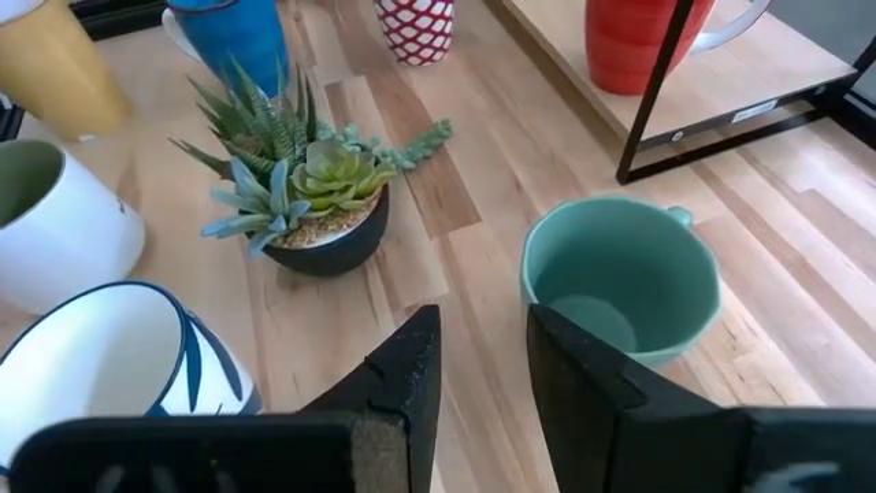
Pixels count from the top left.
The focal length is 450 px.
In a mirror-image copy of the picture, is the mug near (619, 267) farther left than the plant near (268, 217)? yes
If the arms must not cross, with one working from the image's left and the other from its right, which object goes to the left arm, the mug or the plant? the plant
